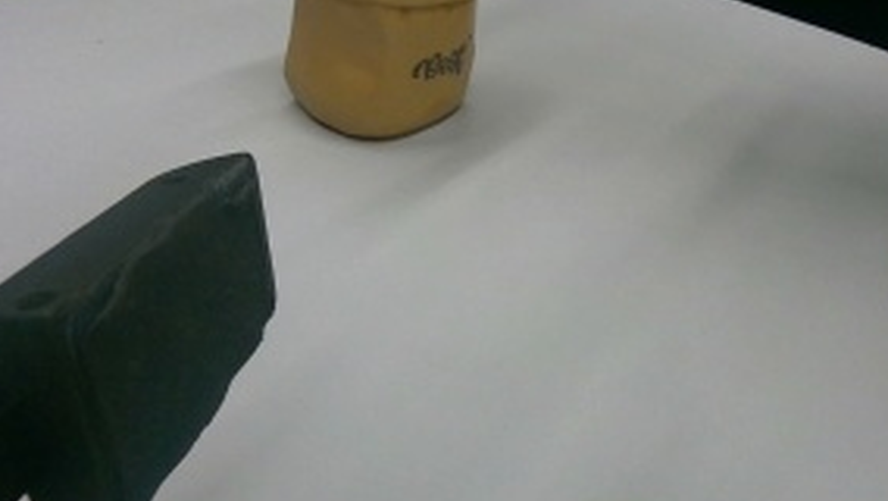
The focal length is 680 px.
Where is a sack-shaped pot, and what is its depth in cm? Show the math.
Position in the image: (383, 42)
Edges: (294, 16), (474, 37)
Size in pixels = sqrt((474 - 294)^2 + (37 - 16)^2) = 181 px
True size ≈ 7.7 cm
Distance = focal length * true size / size in pixels = 680 * 7.7 / 181 = 28.9 cm
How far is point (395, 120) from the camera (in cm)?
29.3
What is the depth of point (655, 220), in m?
0.290
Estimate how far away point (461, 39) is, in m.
0.301
